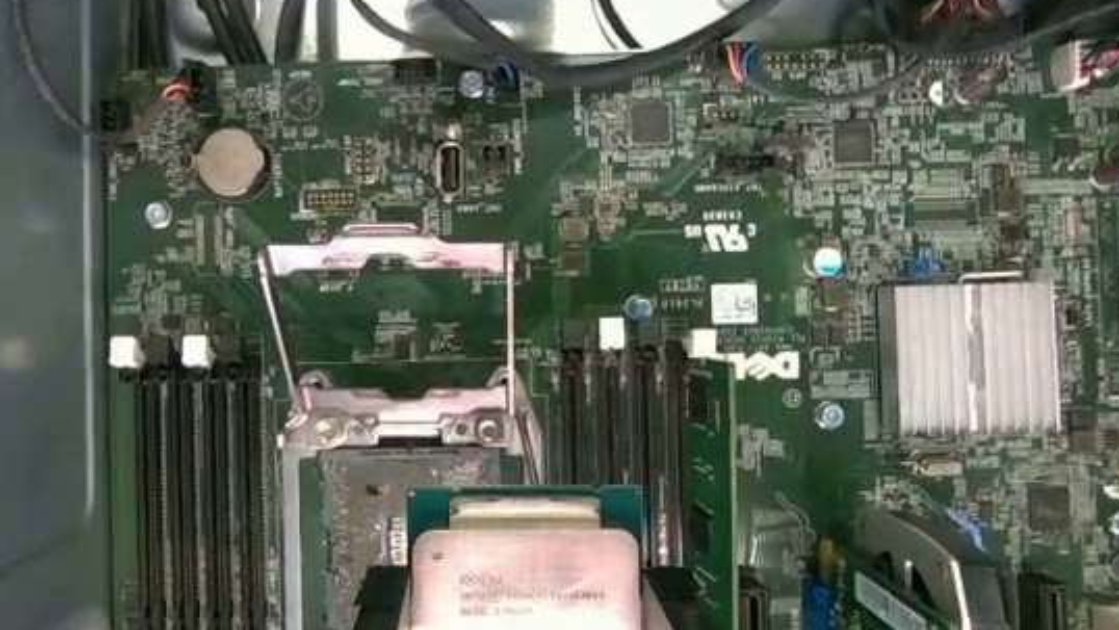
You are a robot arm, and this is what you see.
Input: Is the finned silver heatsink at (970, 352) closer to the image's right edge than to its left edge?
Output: yes
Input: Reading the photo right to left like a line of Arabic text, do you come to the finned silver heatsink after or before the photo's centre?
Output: before
